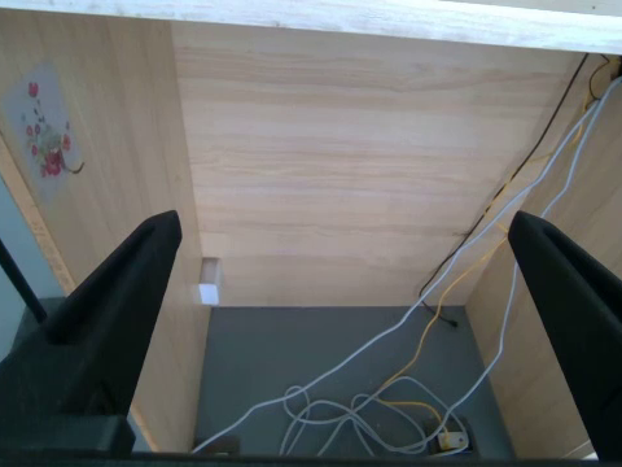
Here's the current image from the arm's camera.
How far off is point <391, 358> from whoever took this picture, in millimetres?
1094 mm

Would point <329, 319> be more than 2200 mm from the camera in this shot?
no

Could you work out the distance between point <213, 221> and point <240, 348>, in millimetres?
350 mm

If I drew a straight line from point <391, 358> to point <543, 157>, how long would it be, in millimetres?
594 mm

